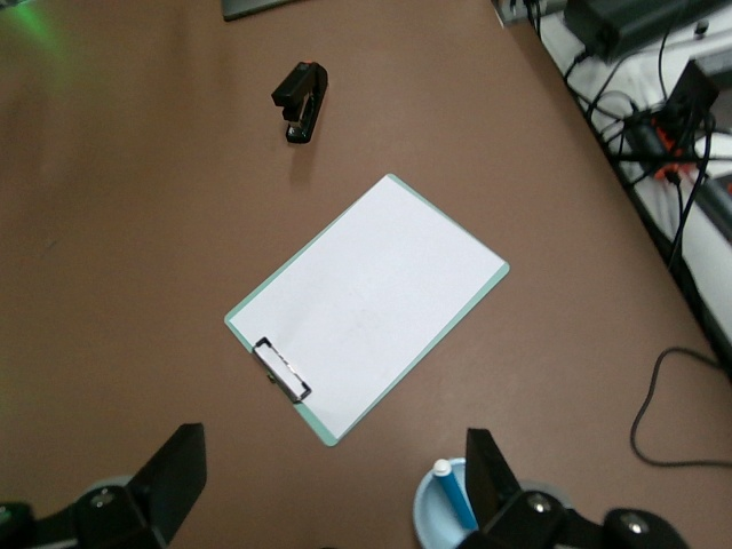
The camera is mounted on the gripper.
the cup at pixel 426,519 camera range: 41 cm.
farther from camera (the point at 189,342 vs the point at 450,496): The point at 189,342.
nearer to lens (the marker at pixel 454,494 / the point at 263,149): The marker at pixel 454,494.
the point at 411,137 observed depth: 66 cm.
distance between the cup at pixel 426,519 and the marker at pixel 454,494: 4 cm.
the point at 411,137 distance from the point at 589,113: 26 cm.
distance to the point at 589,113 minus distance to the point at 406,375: 11 cm.
